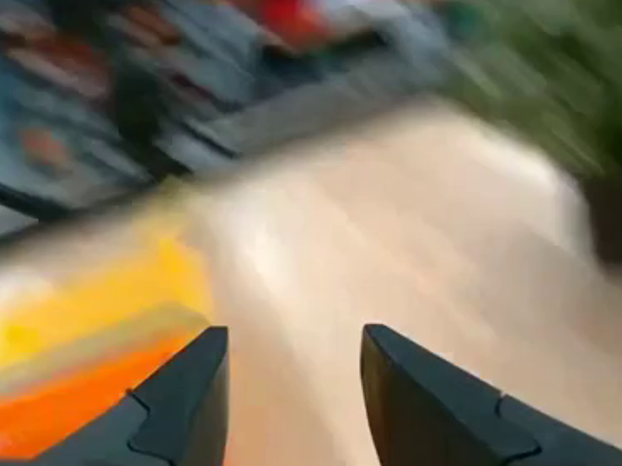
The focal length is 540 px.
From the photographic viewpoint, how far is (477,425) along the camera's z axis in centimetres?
6.7

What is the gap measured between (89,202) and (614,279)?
21.45 inches

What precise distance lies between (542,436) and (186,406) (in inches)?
1.67

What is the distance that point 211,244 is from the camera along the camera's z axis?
1.649 ft

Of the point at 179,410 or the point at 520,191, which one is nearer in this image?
the point at 179,410

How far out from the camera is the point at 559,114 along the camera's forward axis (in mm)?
259

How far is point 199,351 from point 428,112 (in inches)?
24.87

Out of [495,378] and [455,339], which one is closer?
[495,378]

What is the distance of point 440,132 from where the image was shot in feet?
1.988

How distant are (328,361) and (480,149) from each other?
309 mm

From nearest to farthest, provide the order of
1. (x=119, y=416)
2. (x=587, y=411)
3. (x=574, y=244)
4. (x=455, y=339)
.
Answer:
(x=119, y=416) < (x=587, y=411) < (x=455, y=339) < (x=574, y=244)

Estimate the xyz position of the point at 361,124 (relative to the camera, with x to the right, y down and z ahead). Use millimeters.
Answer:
(61, -136, 698)

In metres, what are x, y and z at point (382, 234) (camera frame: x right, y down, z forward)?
(0.055, 0.002, 0.445)

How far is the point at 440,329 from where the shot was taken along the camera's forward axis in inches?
12.99

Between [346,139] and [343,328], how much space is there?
363 millimetres

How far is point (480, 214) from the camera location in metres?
0.436

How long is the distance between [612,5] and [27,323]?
39.5 cm

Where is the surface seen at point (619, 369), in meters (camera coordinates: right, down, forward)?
(0.148, 0.067, 0.278)

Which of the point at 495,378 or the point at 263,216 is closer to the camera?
the point at 495,378

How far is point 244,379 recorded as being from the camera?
1.070 ft

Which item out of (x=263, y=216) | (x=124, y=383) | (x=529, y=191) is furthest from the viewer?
(x=263, y=216)

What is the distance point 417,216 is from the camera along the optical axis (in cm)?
45.9

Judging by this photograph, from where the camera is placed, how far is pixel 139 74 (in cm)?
61.3
